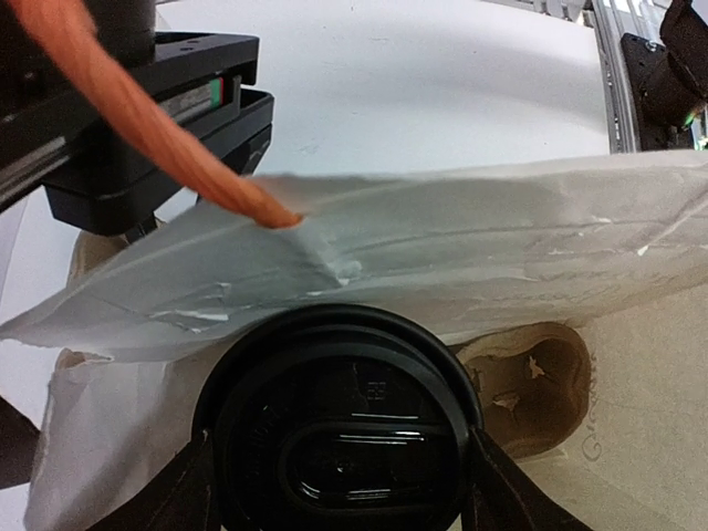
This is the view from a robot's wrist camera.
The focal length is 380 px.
How far is the point at x=409, y=489 from where the picture was taken? I need it in m. Number only. Answer: 0.086
Can you estimate how far the point at x=425, y=376 is from the point at x=291, y=42? I need it in m. Number only. Answer: 0.403
camera to the point at x=517, y=366 distance pls
I need it in m. Number only. Answer: 0.244
